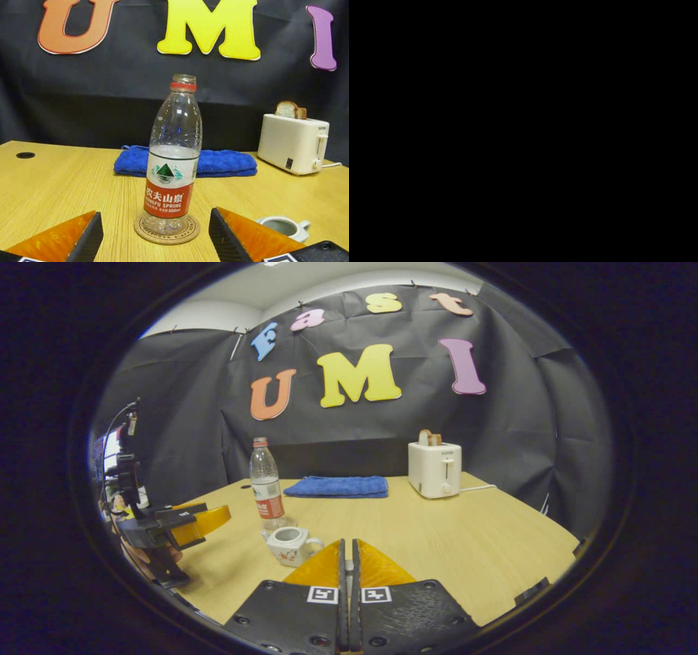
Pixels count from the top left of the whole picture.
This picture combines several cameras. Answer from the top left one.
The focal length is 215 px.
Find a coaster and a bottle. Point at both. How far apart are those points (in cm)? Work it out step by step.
Coaster: at (166, 231), depth ≈ 22.7 cm
Bottle: at (173, 161), depth ≈ 21.9 cm
Gap in the image plane ≈ 10.1 cm
Depth gap = 22.7 − 21.9 = 0.8 cm
Straight-line distance = √(gap in the image plane² + depth gap²) = √(10.1² + 0.8²) = 10.1 cm
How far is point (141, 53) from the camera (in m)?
0.598
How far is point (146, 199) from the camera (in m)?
0.240
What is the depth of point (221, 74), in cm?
60.2
